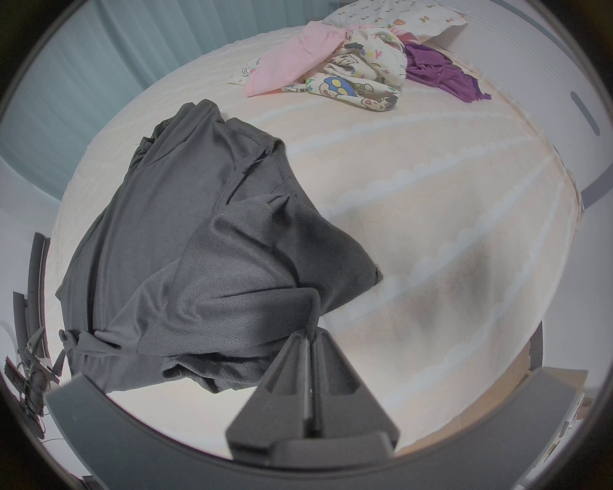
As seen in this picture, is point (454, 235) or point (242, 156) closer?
point (454, 235)

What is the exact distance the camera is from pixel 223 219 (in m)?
0.102

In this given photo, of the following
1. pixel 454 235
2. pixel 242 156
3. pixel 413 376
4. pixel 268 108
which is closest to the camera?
pixel 413 376

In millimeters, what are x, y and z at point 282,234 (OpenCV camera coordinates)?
(-17, -7, 114)

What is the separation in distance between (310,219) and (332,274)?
1.57 inches

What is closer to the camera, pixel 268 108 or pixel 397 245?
pixel 397 245

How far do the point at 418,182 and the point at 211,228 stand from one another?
0.178 m

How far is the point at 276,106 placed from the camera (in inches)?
7.02

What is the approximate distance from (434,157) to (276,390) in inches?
9.08

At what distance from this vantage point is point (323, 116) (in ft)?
0.541

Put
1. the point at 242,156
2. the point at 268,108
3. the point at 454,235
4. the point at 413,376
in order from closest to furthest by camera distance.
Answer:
1. the point at 413,376
2. the point at 454,235
3. the point at 242,156
4. the point at 268,108

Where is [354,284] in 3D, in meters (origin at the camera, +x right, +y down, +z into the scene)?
(0.032, 0.026, 0.107)

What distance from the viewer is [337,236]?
4.34 inches

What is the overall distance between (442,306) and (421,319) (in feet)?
0.072

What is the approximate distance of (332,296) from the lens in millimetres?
106

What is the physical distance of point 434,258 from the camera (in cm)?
11.2

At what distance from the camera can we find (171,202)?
142 mm

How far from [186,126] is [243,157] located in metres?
0.134

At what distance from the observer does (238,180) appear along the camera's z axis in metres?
0.138

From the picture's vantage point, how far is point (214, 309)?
9.8cm

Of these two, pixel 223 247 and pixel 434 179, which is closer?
pixel 223 247

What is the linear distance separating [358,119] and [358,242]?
152 mm

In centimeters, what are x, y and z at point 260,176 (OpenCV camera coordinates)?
(-4.2, -6.3, 14.2)
